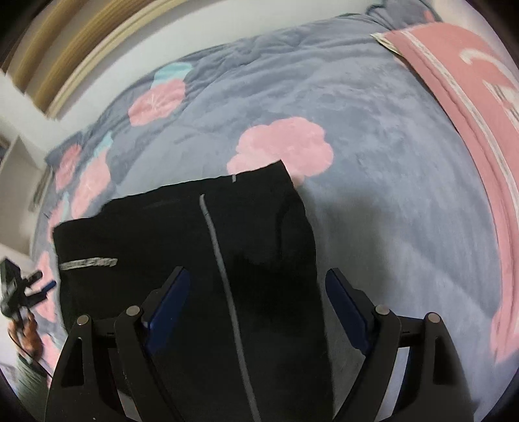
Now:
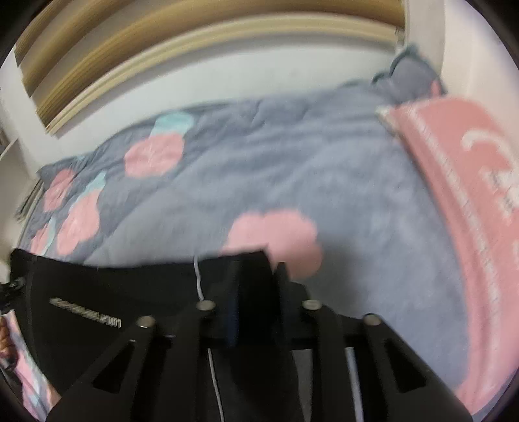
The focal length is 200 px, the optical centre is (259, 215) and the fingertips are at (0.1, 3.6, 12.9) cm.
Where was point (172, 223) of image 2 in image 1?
[180, 151]
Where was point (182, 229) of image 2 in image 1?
[190, 153]
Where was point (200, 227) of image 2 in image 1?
[208, 147]
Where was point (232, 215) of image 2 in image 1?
[238, 130]
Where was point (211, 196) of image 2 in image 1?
[216, 120]
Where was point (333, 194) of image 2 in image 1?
[337, 101]
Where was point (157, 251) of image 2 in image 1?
[168, 176]
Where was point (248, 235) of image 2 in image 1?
[256, 143]
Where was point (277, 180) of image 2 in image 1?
[279, 96]
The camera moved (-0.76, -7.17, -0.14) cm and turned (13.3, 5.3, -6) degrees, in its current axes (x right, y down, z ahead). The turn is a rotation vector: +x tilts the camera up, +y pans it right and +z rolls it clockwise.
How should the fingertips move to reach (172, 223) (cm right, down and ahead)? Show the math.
Same point in image 1: (180, 151)
Lens distortion: too large to triangulate
Depth by eye: about 34.3 cm
Right of the camera: about -15.9 cm
Down from the camera: about 1.4 cm
Offset = (right, down, depth) - fingertips = (-15.9, 1.4, 34.3) - (0.1, 3.6, 12.9) = (-16.0, -2.2, 21.4) cm
Is that point where the fingertips would close? no
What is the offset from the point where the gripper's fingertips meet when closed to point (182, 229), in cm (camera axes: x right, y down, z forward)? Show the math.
Same point in image 1: (190, 153)
Lens distortion: too large to triangulate
Depth by eye: about 33.2 cm
Right of the camera: about -13.5 cm
Down from the camera: about 2.3 cm
Offset = (right, down, depth) - fingertips = (-13.5, 2.3, 33.2) - (0.1, 3.6, 12.9) = (-13.6, -1.3, 20.3) cm
Is that point where the fingertips would close? no
